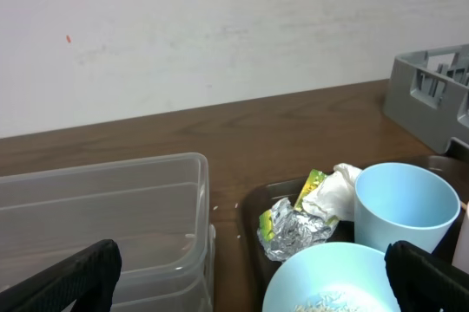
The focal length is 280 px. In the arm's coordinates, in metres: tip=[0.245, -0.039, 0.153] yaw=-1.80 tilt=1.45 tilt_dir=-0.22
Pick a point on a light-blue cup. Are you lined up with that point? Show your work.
Light-blue cup: at (406, 209)
Where the gripper would land, going straight down: below the image
Offset right in the image ≈ 0.131 m
Offset up in the image ≈ 0.126 m
Image right, in the arm's axes = (cos(yaw), sin(yaw)) = (cos(-1.80), sin(-1.80)) = (-0.227, -0.974)
Image up, in the arm's axes = (-sin(yaw), cos(yaw)) = (0.974, -0.227)
Move = offset right × image right + offset up × image up = 0.131 × (-0.227, -0.974) + 0.126 × (0.974, -0.227) = (0.093, -0.156) m
New position = tip + move = (0.245, -0.039) + (0.093, -0.156) = (0.338, -0.195) m
Distance to move = √(0.093² + (-0.156)²) = 0.182 m
Lined up (within 0.02 m)? 0.182 ≥ 0.02, so no
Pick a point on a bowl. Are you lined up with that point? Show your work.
Bowl: at (333, 273)
Where the gripper would land, going straight down: below the image
Offset right in the image ≈ 0.054 m
Offset up in the image ≈ 0.075 m
Image right, in the arm's axes = (cos(yaw), sin(yaw)) = (cos(-1.80), sin(-1.80)) = (-0.227, -0.974)
Image up, in the arm's axes = (-sin(yaw), cos(yaw)) = (0.974, -0.227)
Move = offset right × image right + offset up × image up = 0.054 × (-0.227, -0.974) + 0.075 × (0.974, -0.227) = (0.061, -0.070) m
New position = tip + move = (0.245, -0.039) + (0.061, -0.070) = (0.306, -0.109) m
Distance to move = √(0.061² + (-0.070)²) = 0.093 m
Lined up (within 0.02 m)? 0.093 ≥ 0.02, so no
